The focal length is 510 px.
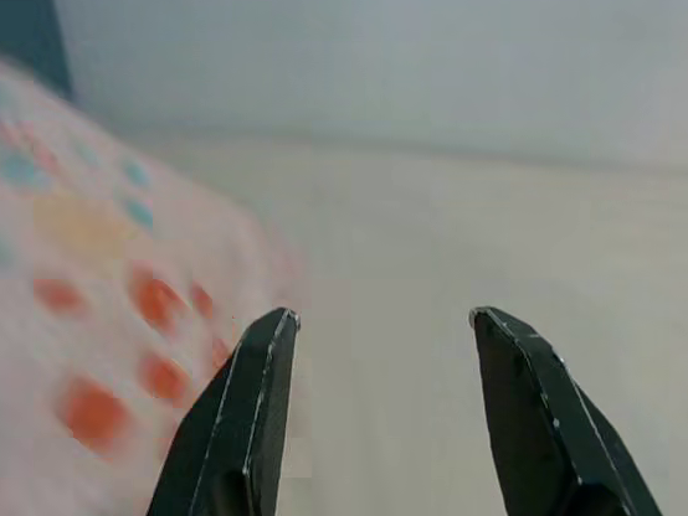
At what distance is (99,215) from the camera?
29.6cm

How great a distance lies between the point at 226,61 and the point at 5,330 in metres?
0.698

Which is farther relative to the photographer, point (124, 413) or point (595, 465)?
point (124, 413)

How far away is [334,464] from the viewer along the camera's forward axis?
0.348 meters

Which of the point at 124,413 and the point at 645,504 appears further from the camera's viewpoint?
the point at 124,413

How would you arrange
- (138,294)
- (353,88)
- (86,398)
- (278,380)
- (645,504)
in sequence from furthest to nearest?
(353,88), (138,294), (86,398), (278,380), (645,504)

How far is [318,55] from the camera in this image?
80.4 centimetres

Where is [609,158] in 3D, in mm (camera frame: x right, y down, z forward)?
(473, -178, 885)

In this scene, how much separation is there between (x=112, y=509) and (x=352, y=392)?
22.9 centimetres

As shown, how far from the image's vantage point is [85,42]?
80.2 centimetres

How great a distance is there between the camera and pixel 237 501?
0.069 meters

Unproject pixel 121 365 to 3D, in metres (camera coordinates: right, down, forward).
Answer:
(-0.104, 0.050, 0.238)

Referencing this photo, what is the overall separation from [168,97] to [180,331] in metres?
0.655

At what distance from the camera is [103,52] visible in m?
0.806

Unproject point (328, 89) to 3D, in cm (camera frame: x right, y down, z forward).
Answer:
(-2.5, -27.6, 82.7)

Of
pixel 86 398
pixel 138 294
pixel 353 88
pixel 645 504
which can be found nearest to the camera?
pixel 645 504

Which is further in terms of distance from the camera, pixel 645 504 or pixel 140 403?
pixel 140 403

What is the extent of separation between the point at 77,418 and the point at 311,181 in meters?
0.607

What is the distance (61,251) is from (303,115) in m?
0.639

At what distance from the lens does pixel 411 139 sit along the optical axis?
86.5 cm

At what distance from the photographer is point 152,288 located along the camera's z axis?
0.940 feet

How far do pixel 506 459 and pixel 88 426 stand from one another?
18.2cm

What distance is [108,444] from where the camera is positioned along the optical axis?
21.2 centimetres
